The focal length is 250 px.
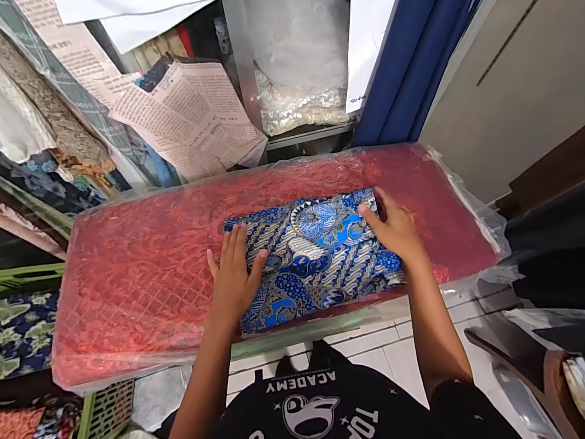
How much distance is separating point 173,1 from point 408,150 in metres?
0.53

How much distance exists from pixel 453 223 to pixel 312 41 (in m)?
0.47

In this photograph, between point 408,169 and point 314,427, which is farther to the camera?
point 408,169

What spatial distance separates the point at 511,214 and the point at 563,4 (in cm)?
81.4

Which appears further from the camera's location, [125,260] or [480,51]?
[480,51]

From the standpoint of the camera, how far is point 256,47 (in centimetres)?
47.9

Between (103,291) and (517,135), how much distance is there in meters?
1.66

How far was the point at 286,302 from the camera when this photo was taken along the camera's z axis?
0.42 metres

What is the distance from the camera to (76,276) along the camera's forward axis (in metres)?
0.45

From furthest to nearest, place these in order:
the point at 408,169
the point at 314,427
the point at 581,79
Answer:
the point at 581,79
the point at 408,169
the point at 314,427

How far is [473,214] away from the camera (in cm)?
52.3

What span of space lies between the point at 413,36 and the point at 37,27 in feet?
1.92

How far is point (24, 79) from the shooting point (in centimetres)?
40.7

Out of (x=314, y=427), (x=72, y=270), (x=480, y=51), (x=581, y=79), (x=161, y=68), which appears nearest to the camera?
(x=314, y=427)

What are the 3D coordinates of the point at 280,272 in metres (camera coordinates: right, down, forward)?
(-0.021, 0.093, 0.432)

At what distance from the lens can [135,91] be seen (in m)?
0.42

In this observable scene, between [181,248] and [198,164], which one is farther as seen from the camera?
[198,164]

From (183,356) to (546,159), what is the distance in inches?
37.86

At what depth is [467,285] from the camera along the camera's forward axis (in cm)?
136.3

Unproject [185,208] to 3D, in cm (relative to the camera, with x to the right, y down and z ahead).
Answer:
(-22.3, -2.3, 51.8)

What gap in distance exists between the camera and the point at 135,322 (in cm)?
42.2

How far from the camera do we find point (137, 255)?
472 millimetres

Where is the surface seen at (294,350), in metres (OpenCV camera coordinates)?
(0.010, 0.661, 1.246)
